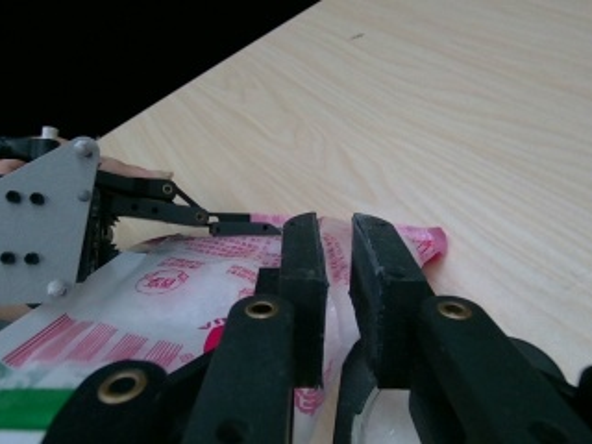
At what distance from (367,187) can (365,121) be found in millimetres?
78

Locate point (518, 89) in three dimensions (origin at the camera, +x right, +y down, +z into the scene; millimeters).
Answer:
(182, -108, 324)

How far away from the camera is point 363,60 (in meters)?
0.41

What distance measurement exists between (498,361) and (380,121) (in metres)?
0.31

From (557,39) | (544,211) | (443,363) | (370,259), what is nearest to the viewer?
(443,363)

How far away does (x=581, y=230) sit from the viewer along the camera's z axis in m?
0.24

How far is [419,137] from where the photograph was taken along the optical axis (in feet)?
1.06

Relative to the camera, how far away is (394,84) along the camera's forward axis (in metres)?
0.37

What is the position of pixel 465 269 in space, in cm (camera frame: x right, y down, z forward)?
(10.4, 2.9, 24.6)

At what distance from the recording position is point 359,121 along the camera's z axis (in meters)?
0.35

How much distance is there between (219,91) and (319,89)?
0.394ft

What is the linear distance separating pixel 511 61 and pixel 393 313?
35.6 cm

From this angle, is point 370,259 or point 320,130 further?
point 320,130

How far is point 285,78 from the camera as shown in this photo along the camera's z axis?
426 millimetres

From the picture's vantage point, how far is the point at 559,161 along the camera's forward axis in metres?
0.27

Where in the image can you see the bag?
(167,278)

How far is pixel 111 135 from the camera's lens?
17.90 inches

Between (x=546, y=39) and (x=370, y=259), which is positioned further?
(x=546, y=39)
